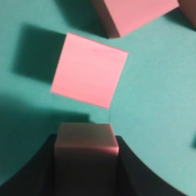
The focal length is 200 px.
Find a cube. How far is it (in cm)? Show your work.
Location: (86, 141)
Endpoints: (54, 159), (117, 159)
Apparent size = 117 - 54 = 63 px
True size: about 3.0 cm
Distance from the camera = focal length * true size / apparent size = 200 * 3.0 / 63 = 9.5 cm
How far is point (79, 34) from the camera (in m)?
0.121
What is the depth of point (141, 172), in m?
0.080
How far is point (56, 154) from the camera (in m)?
0.094
